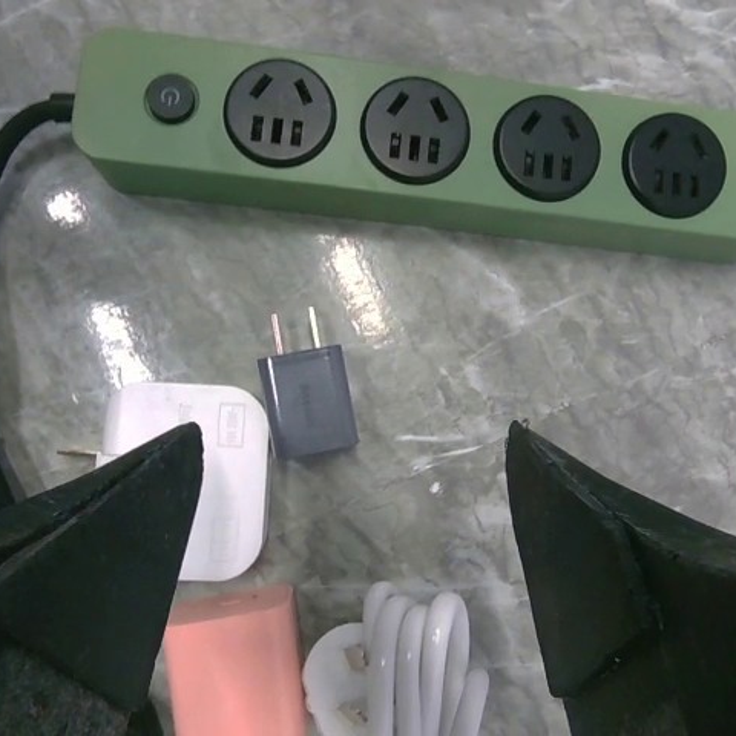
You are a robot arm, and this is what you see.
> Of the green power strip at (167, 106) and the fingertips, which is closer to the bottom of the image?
the fingertips
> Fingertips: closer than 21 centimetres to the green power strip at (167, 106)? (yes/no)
yes
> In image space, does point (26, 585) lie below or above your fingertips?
below
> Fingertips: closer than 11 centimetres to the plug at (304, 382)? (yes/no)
yes
